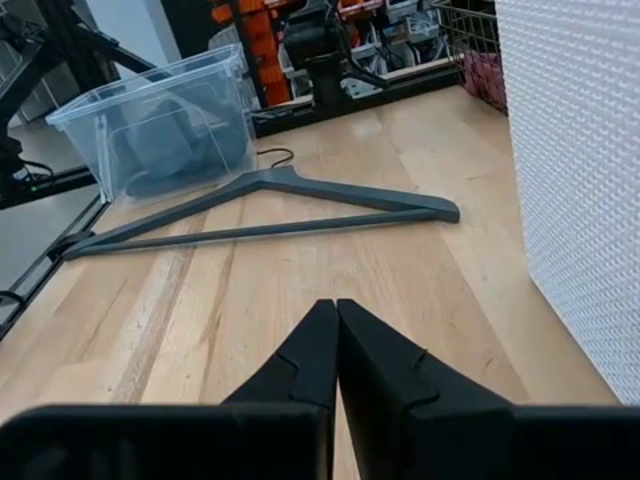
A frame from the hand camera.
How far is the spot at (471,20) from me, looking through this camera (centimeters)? It's about 57.0 centimeters away.
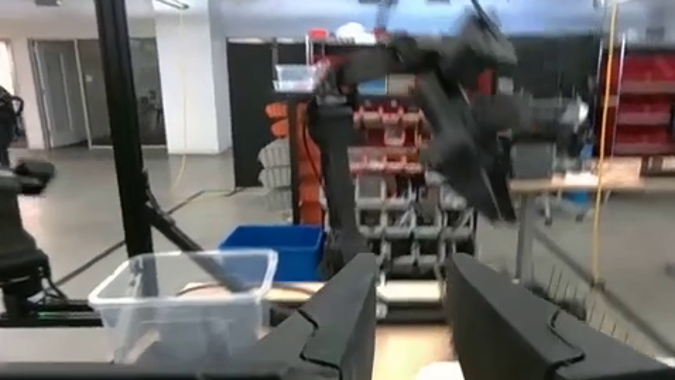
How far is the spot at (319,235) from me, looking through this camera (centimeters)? It's about 274.6 centimeters away.
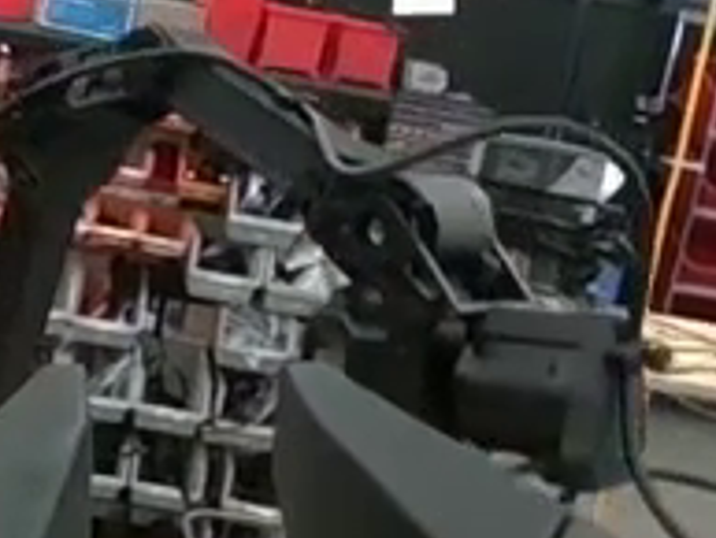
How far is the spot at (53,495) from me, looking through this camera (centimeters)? It's about 7.7 centimeters away.
